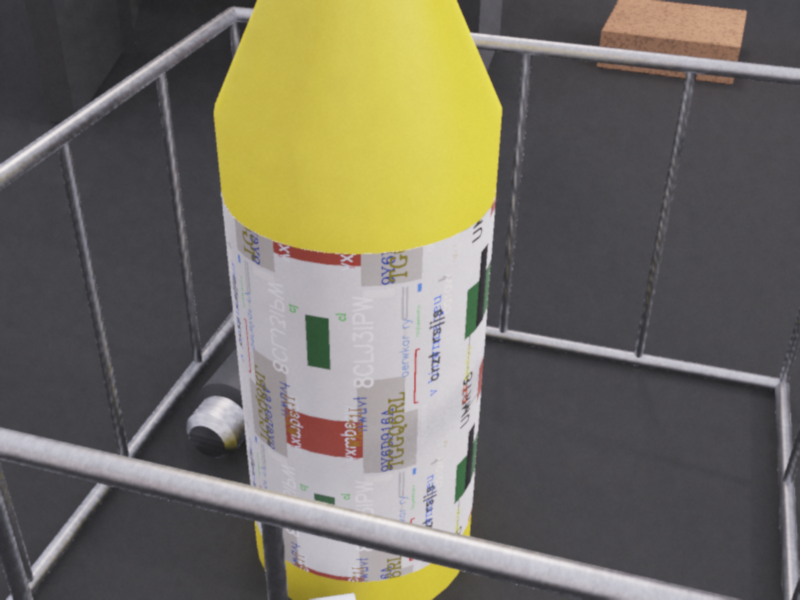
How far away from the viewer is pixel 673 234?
1.415 ft

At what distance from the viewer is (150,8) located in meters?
0.640

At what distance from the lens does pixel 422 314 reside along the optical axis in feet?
0.681

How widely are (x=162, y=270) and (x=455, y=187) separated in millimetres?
233

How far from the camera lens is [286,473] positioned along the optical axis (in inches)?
9.31

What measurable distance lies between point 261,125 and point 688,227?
29.3 centimetres

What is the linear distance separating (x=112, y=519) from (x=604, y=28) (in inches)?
17.06

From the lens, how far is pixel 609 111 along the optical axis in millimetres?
545

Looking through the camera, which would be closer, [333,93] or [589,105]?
[333,93]

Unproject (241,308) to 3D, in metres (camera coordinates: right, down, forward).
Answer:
(-0.036, 0.002, 0.221)

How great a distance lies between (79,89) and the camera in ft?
1.712

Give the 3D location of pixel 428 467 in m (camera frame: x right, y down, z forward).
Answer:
(0.007, 0.040, 0.235)

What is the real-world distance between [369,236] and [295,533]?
0.092m

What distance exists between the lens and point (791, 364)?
13.04 inches

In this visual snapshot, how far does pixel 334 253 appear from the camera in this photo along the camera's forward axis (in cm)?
19.5

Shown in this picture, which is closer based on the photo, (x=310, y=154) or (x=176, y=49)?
(x=310, y=154)

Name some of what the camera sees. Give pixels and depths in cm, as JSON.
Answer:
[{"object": "box", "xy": [674, 33], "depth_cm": 58.4}]

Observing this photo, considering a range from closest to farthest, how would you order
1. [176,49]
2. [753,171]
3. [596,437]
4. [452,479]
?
[452,479]
[176,49]
[596,437]
[753,171]
